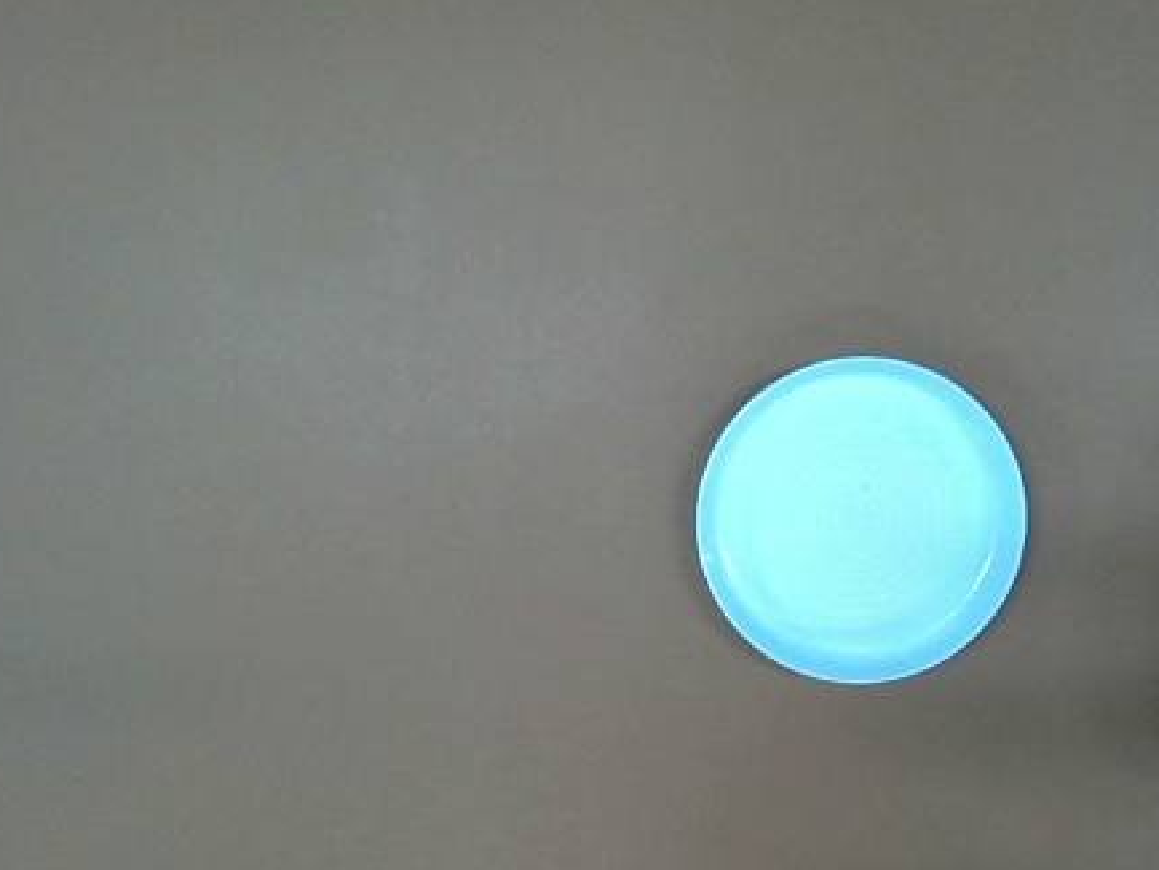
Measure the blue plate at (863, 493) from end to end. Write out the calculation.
True size ~ 18.6 cm
Edge pixels: (697, 519), (1026, 519)
Size in pixels = 1026 - 697 = 329 px
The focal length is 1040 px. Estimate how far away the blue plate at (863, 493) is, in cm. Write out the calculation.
Depth = focal length * true size / size in pixels = 1040 * 18.6 / 329 = 58.8 cm
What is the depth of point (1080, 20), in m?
0.559
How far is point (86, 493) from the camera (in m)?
0.640
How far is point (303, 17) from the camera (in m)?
0.588
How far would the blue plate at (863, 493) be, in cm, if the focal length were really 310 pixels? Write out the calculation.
Depth = focal length * true size / size in pixels = 310 * 18.6 / 329 = 17.5 cm
